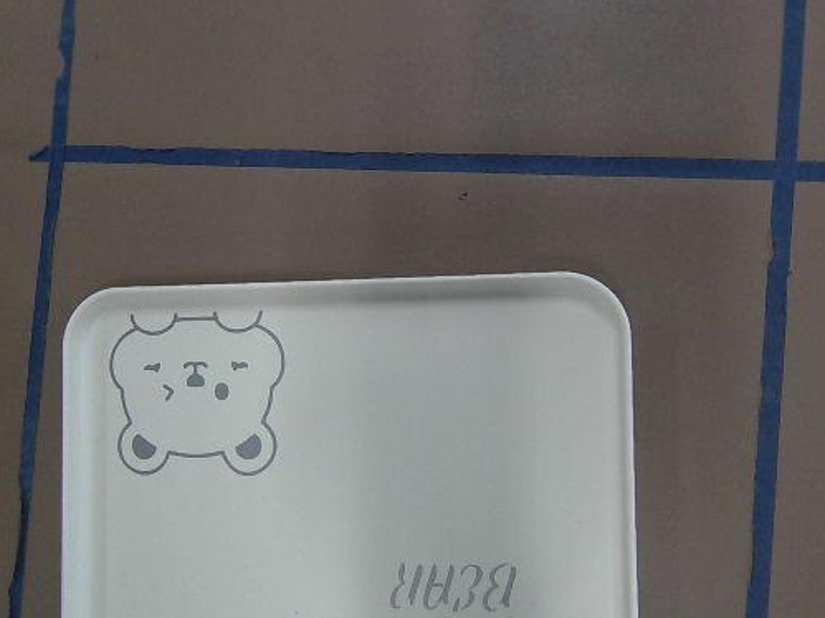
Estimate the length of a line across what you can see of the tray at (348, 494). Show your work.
Physical size ~ 31.2 cm
Edge pixels: (63, 497), (632, 497)
Apparent size = 632 - 63 = 569 px
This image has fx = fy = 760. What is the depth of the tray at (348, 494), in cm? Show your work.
Distance from the camera = focal length * physical size / apparent size = 760 * 31.2 / 569 = 41.7 cm
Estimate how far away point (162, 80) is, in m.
0.44
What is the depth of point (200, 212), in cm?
43.4
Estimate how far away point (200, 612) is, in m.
0.42
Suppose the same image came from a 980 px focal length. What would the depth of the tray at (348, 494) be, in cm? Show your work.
Distance from the camera = focal length * physical size / apparent size = 980 * 31.2 / 569 = 53.7 cm
